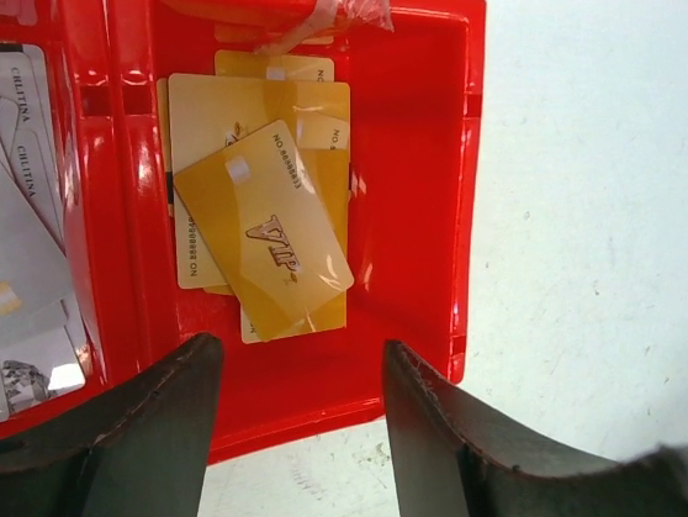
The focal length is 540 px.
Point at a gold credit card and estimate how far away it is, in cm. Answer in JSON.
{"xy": [300, 68], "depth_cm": 22.6}
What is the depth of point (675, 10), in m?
0.32
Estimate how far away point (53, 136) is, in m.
0.19
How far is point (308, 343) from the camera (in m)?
0.26
